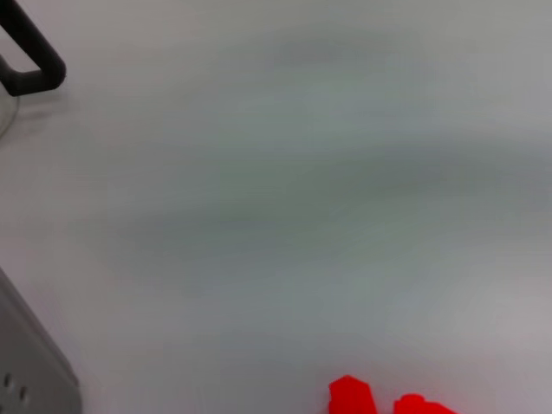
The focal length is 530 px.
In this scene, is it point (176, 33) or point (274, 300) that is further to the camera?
point (176, 33)

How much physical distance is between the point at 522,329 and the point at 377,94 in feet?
0.57

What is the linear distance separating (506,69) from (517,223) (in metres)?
0.13

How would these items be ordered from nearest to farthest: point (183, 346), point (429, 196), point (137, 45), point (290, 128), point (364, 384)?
point (364, 384), point (183, 346), point (429, 196), point (290, 128), point (137, 45)

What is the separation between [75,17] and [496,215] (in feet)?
1.23

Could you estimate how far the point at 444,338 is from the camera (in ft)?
0.73

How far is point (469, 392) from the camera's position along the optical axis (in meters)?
0.21

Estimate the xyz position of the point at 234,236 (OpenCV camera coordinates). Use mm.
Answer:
(-22, 15, 272)

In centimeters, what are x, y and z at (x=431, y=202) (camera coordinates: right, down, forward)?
(8.0, -0.2, 27.3)

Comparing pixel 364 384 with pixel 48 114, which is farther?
pixel 48 114

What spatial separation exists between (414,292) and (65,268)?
0.567 feet

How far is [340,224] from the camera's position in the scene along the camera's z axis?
0.885ft

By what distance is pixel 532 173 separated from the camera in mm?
279

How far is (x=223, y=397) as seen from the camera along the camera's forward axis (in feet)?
0.71

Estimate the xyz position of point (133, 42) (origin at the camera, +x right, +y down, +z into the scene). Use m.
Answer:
(-0.111, -0.128, 0.414)

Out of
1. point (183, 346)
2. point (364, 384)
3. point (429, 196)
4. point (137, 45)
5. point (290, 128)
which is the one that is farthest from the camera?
point (137, 45)

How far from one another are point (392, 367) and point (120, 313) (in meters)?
0.12

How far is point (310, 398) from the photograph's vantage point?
0.21 meters

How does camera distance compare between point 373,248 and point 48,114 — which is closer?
point 373,248

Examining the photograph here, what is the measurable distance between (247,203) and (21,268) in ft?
0.40

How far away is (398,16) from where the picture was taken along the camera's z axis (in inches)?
15.67

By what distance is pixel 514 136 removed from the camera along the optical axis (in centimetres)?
29.8

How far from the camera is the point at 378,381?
21.4cm
